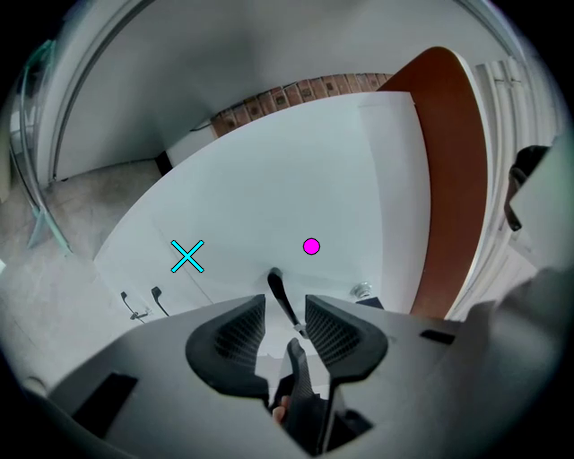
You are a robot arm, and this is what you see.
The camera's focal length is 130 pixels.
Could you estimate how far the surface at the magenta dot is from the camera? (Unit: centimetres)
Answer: ~10.8 cm.
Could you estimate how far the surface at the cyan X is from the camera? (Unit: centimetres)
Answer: ~11.1 cm.
